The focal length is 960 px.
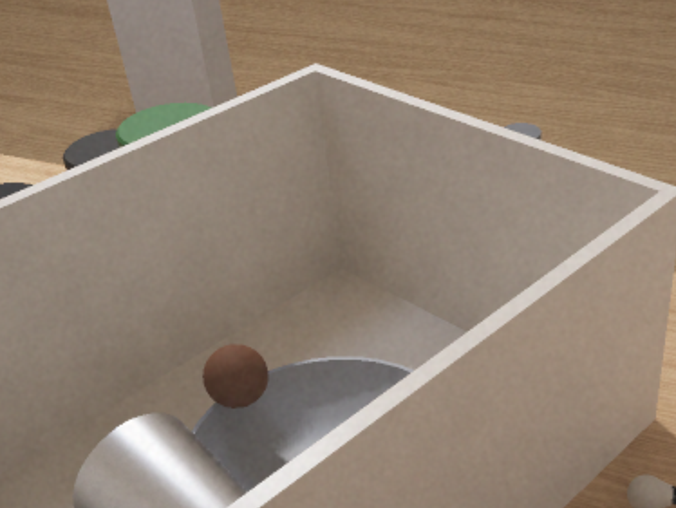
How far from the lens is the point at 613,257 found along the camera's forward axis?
1.591 feet

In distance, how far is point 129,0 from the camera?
186.4 centimetres

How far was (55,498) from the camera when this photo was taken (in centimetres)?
60.8

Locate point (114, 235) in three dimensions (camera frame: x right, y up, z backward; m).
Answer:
(-0.139, 0.010, -0.632)

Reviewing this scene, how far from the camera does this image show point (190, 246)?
67.7cm

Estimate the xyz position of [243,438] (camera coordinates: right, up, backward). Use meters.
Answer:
(-0.059, -0.117, -0.611)

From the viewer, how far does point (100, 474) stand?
1.595 ft

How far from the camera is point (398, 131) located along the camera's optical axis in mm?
661

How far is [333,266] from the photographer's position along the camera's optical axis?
0.784 m

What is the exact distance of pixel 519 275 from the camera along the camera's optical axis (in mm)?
632

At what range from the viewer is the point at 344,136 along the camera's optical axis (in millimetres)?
710
